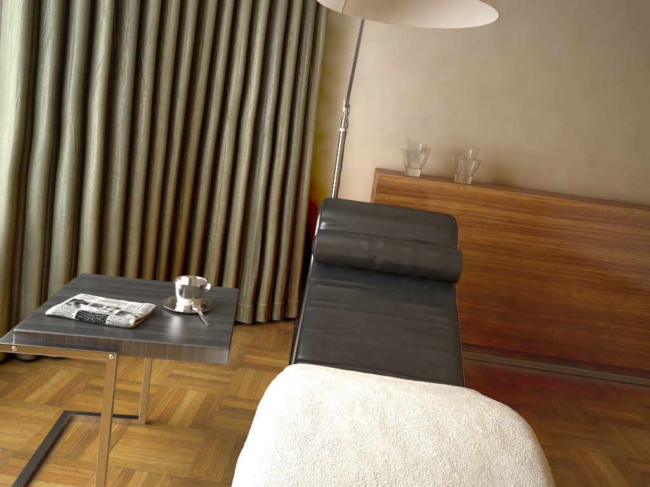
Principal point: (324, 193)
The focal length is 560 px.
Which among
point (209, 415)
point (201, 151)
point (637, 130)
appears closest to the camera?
point (209, 415)

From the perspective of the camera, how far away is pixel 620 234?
2797 millimetres

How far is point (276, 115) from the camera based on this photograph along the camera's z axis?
114 inches

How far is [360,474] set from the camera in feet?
3.47

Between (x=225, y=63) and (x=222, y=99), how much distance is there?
190mm

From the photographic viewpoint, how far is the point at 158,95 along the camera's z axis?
2.44m

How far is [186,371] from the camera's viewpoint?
7.76 feet

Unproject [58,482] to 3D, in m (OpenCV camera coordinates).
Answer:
(-0.76, 0.82, 1.59)

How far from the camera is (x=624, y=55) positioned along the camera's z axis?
312 centimetres

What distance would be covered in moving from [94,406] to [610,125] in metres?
2.93

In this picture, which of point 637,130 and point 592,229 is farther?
point 637,130

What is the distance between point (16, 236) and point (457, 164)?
2.06 meters

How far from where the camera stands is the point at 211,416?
2045mm

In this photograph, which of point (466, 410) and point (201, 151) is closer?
point (466, 410)

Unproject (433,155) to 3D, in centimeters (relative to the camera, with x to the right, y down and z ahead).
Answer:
(63, -22, 324)

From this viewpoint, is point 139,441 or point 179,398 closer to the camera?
point 139,441

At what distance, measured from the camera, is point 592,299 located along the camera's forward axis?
9.32 ft

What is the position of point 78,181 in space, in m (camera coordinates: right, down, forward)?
(-1.01, -0.05, 2.31)

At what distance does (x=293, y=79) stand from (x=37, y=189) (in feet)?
4.33

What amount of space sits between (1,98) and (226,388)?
55.4 inches

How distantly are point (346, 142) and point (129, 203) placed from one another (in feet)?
4.34

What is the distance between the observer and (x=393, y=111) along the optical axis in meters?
3.22

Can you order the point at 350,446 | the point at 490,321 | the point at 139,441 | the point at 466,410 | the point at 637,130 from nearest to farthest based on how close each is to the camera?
the point at 350,446, the point at 466,410, the point at 139,441, the point at 490,321, the point at 637,130
